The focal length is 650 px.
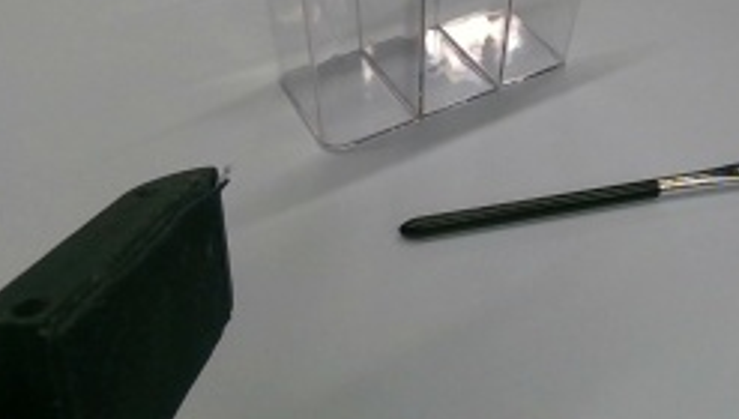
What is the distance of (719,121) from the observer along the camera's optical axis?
0.895ft

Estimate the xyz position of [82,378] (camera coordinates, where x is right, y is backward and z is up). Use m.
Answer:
(-0.027, -0.067, -0.016)

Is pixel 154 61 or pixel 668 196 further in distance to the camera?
pixel 154 61

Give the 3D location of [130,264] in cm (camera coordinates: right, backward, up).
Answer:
(-2.5, -7.4, -0.6)

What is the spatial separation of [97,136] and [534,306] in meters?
0.191

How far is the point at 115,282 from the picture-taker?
0.071 m

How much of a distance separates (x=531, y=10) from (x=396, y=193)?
0.315 feet

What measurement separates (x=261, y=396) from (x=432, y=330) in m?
0.056

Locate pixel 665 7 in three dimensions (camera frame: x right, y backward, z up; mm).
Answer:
(162, -332, 110)

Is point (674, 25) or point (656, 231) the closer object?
point (656, 231)

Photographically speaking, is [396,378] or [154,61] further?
[154,61]

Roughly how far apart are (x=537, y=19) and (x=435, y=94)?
0.179ft

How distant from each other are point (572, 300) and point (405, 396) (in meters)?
0.066

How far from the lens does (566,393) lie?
19.9 cm

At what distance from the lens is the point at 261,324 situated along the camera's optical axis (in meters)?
0.221

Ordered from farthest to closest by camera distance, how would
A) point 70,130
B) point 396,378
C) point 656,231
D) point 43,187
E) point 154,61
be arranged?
point 154,61
point 70,130
point 43,187
point 656,231
point 396,378

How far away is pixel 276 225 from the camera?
248 mm

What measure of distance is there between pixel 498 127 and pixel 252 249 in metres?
0.114

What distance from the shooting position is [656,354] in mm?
205

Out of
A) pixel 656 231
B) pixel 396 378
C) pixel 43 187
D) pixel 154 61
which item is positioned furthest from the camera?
pixel 154 61

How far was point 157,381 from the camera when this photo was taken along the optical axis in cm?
8.0

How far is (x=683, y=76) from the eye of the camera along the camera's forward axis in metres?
0.294

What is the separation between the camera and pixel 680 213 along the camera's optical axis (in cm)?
24.1
